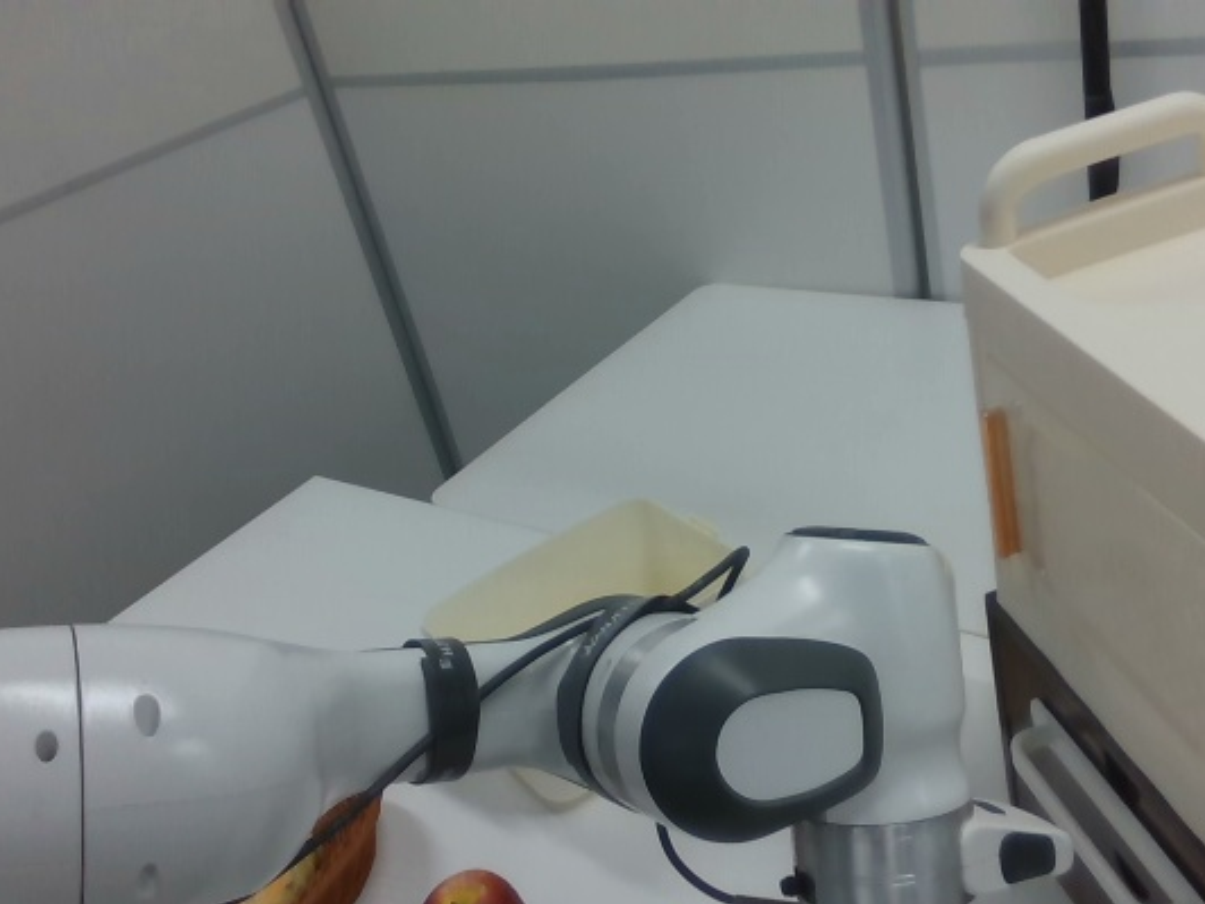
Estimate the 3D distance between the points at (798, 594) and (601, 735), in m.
0.106
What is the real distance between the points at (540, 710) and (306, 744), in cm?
16.5
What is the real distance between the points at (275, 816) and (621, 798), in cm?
17.3
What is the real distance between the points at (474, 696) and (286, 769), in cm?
15.5
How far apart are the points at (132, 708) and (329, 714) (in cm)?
9.8
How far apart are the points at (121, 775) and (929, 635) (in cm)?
34.1
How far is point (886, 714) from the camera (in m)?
0.608
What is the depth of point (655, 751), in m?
0.565
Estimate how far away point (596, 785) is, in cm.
63.4
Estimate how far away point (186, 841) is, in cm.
46.4
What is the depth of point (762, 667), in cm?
57.0
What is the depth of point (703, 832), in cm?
57.6
